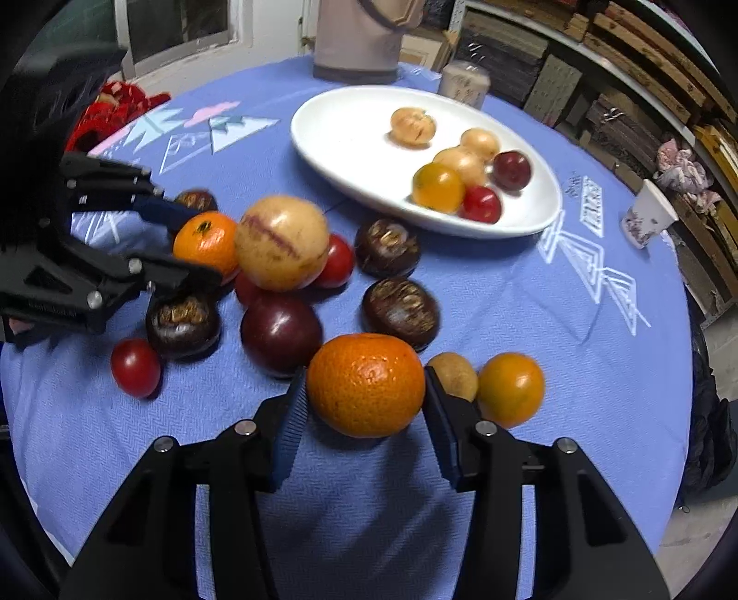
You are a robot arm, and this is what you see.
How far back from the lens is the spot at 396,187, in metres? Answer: ~0.207 metres.
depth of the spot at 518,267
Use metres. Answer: ~0.192 metres.
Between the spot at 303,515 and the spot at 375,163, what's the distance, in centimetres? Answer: ~25.2 centimetres.
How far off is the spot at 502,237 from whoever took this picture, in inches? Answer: ~6.6 inches.
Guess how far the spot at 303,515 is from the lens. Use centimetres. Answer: ~10.1 centimetres.
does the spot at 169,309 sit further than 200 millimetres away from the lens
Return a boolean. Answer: False
